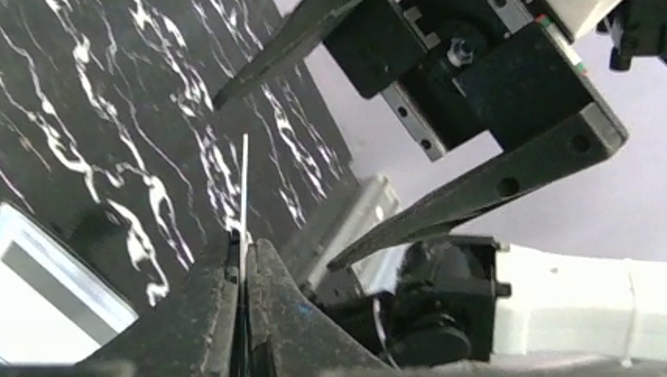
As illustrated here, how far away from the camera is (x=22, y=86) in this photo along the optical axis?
1.164 feet

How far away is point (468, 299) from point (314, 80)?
36.2cm

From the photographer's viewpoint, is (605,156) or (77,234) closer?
(605,156)

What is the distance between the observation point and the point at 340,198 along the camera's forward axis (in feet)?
2.246

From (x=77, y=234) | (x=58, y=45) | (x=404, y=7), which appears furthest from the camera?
(x=58, y=45)

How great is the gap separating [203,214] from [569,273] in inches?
9.81

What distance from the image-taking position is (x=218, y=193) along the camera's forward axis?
0.494 metres

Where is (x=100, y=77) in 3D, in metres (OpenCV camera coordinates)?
(-0.150, -0.072, 0.417)

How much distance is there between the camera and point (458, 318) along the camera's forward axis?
452mm

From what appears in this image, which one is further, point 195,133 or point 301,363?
point 195,133

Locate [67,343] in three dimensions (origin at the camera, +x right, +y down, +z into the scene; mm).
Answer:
(-128, 75, 312)

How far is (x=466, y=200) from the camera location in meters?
0.292

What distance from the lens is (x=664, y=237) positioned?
73.4 cm

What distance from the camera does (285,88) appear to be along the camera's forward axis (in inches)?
25.90

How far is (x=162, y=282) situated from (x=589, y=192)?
49.8 cm

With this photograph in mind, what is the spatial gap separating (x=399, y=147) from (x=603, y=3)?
0.497 m

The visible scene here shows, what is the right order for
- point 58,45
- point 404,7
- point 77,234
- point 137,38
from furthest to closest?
point 137,38 → point 58,45 → point 77,234 → point 404,7

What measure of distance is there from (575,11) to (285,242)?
1.086ft

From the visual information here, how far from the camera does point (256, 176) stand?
549 mm

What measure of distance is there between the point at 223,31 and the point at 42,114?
0.254 m

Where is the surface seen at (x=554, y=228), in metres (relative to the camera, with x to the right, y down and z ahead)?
(0.235, 0.042, 0.763)

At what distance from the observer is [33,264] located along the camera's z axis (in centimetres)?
30.9

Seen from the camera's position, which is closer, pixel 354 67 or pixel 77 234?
pixel 354 67
